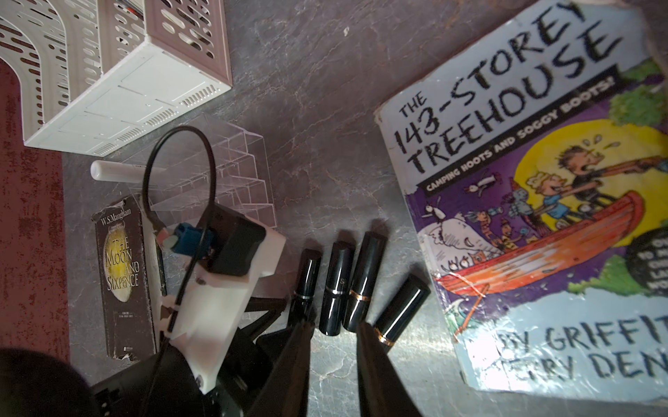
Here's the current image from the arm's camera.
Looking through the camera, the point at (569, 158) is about 12 centimetres away.
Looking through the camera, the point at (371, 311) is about 21 centimetres away.
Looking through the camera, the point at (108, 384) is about 12 centimetres away.
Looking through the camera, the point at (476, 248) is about 15 centimetres away.
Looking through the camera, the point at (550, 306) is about 13 centimetres away.
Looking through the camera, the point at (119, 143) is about 38 centimetres away.
